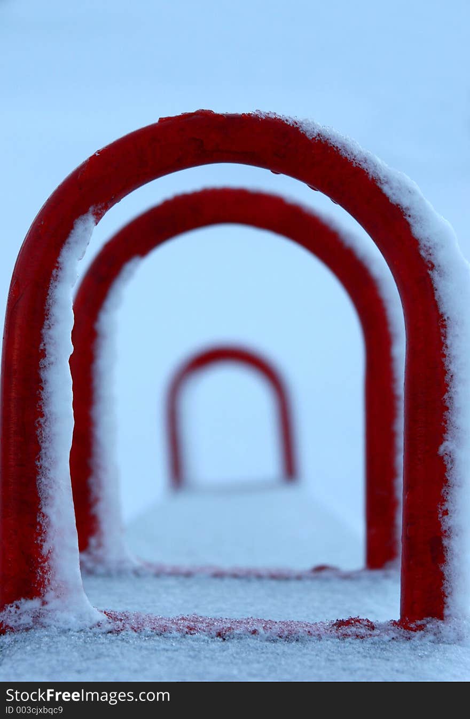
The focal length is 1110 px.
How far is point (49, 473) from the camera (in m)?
1.21
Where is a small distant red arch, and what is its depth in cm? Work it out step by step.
Location: (240, 359)
Endpoints: (166, 405), (289, 404)
Span in pixels = √((289 − 166)² + (405 − 404)²) = 123 px
Physical span ≈ 31.2 cm
Depth = focal length × physical span ÷ span in pixels = 1110 × 31.2 ÷ 123 = 281.6 cm
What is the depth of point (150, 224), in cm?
148.6
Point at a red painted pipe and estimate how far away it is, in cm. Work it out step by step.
Location: (312, 242)
Endpoints: (93, 262), (396, 438)
Span in pixels = √((396 − 93)² + (438 − 262)²) = 350 px
Physical span ≈ 47.5 cm
Depth = focal length × physical span ÷ span in pixels = 1110 × 47.5 ÷ 350 = 150.6 cm
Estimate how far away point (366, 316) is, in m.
1.52
